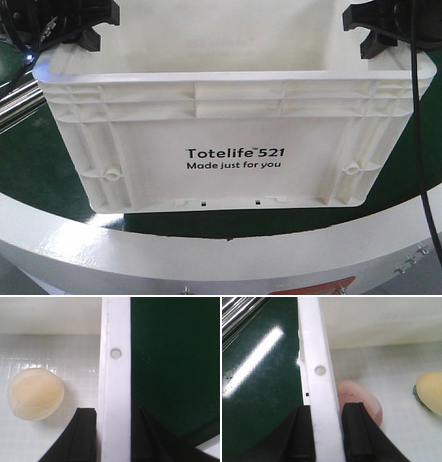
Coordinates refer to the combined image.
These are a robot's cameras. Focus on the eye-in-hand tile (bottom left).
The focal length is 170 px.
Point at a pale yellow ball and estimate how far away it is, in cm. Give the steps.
Location: (36, 394)
Opposite edges: (36, 367), (36, 420)
Size in the image = 420 - 367 = 53 px
Real size ≈ 8.2 cm
Depth = focal length × real size / size in the image = 170 × 8.2 / 53 = 26.3 cm
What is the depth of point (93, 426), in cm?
9.0
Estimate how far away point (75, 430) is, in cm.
8.5
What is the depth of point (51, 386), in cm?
25.9
